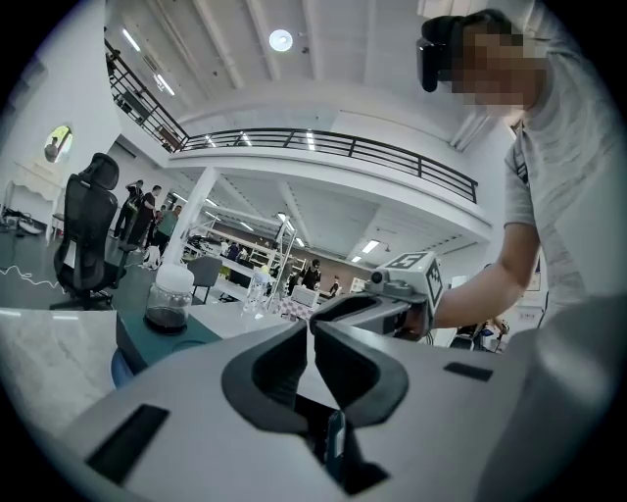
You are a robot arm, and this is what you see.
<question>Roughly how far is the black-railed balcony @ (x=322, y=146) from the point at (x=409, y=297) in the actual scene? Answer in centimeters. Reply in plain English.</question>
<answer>In the real scene, the black-railed balcony @ (x=322, y=146) and the point at (x=409, y=297) are separated by 304 cm, point to point.</answer>
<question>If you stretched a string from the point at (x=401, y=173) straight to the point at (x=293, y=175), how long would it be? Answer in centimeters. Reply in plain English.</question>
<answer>The point at (x=293, y=175) lies at a distance from the point at (x=401, y=173) of about 165 cm.</answer>
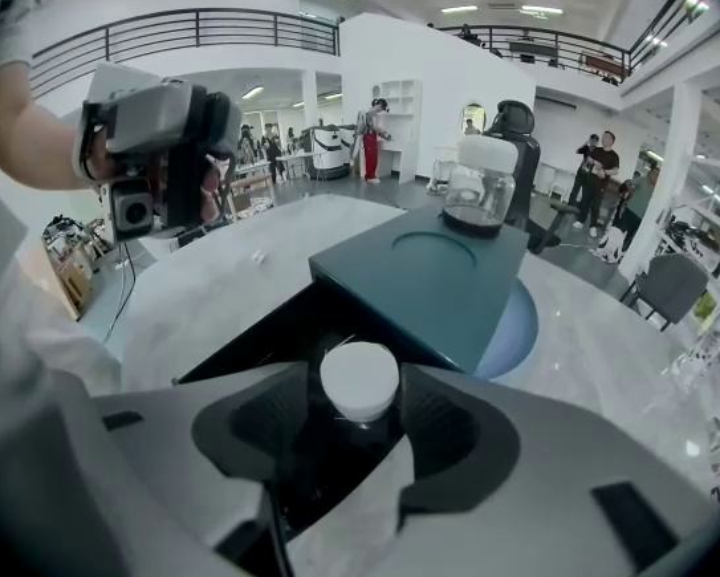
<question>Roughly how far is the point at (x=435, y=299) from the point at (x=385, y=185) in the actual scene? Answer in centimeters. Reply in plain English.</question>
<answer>In the real scene, the point at (x=435, y=299) and the point at (x=385, y=185) are separated by 373 cm, point to point.</answer>
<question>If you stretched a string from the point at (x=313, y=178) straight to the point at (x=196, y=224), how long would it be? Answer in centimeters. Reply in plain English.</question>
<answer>The point at (x=196, y=224) lies at a distance from the point at (x=313, y=178) of about 415 cm.</answer>
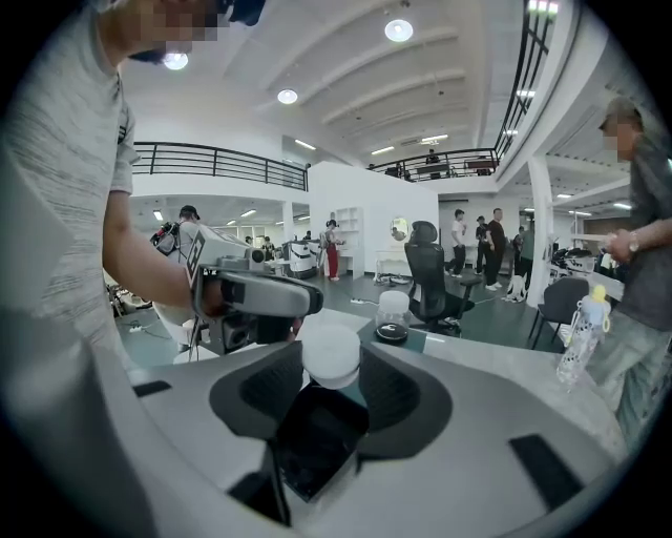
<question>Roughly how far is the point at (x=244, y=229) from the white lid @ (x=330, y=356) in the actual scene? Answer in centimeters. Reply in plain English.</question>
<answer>In the real scene, the point at (x=244, y=229) and the white lid @ (x=330, y=356) are separated by 634 cm, point to point.</answer>
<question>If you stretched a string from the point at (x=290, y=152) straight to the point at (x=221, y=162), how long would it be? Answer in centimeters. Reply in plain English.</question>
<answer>The point at (x=221, y=162) lies at a distance from the point at (x=290, y=152) of about 247 cm.</answer>
